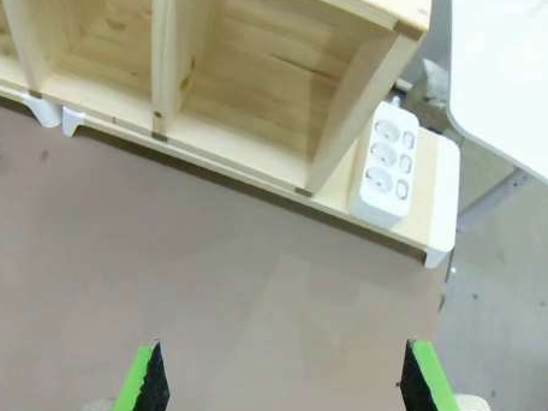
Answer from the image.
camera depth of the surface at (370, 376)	20.0 in
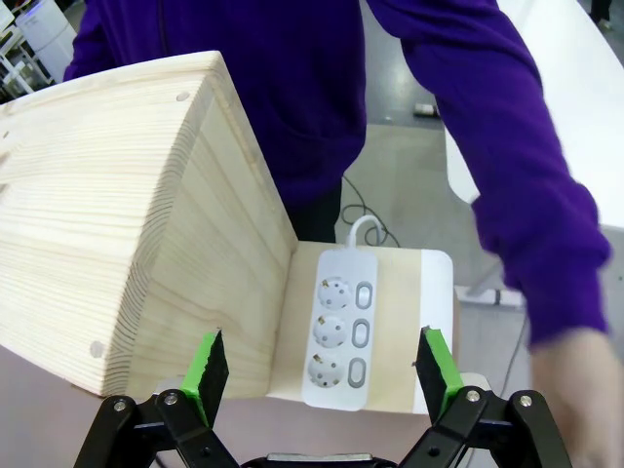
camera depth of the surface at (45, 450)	16.2 in
